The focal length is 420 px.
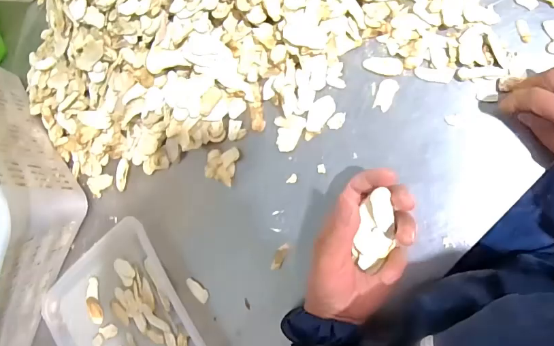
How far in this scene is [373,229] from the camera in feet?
1.144

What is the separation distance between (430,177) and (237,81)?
0.707 ft

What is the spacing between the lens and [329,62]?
0.407 metres

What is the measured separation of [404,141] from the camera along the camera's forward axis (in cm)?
38.9

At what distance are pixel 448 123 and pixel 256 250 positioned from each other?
23.4 cm

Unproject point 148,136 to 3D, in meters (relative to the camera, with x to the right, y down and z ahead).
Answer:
(-0.151, -0.045, 0.472)

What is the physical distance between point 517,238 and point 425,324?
6.17 inches

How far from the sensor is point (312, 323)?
0.364 m

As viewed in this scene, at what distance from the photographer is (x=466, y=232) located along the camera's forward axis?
365 mm

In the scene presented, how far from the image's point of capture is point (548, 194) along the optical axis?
1.288 feet

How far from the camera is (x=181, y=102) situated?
408mm

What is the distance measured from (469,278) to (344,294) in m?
0.114

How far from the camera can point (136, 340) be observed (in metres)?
0.488

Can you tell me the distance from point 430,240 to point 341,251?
0.101 m

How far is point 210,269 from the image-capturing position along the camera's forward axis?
461 mm

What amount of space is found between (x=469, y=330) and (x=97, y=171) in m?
0.467

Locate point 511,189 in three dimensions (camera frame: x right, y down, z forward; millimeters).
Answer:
(218, 12, 349)

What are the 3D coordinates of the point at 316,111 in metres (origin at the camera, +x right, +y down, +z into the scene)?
(0.038, -0.061, 0.415)
